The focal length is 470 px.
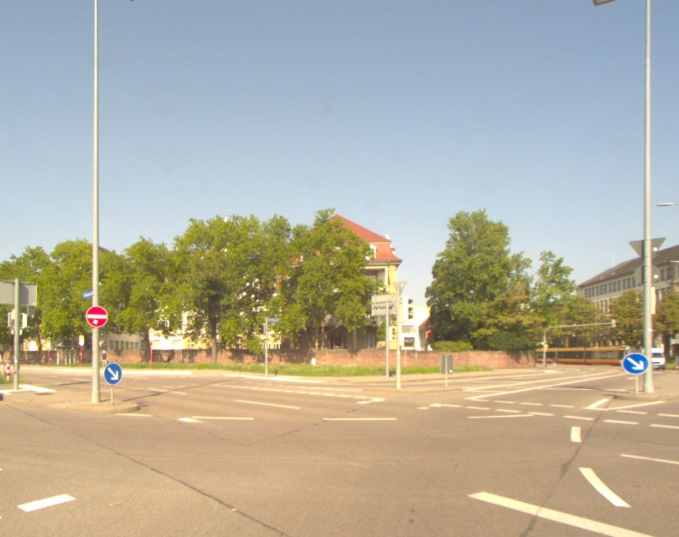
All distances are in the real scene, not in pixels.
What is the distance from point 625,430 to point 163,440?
8.66m

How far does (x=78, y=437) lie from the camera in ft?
26.2

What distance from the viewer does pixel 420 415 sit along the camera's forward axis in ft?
36.7

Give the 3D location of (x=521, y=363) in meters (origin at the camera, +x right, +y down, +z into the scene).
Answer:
(23.19, 12.78, 66.09)

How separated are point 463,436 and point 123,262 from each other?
56.7 m

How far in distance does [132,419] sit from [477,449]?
7.64m

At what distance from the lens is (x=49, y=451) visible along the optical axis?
684 cm

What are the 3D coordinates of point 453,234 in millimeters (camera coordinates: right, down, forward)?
(15654, -4457, 74424)

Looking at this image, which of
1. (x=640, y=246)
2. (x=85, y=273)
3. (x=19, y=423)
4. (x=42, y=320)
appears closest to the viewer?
(x=19, y=423)

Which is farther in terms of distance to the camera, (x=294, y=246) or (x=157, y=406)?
(x=294, y=246)

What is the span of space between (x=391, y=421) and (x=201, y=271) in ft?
104

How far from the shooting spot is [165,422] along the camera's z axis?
9910 millimetres

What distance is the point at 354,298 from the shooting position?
54.4 metres

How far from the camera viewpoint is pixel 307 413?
37.0ft

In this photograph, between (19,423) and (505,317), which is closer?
(19,423)

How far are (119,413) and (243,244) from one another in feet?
148

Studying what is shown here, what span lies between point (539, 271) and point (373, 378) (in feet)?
151

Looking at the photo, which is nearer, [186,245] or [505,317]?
[186,245]

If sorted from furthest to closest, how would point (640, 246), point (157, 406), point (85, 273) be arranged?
point (85, 273) > point (640, 246) > point (157, 406)

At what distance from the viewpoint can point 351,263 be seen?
55487mm

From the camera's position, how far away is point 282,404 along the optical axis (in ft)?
44.0

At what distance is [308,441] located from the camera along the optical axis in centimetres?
803

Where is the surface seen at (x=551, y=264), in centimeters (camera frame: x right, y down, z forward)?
(2677, -2, 6879)
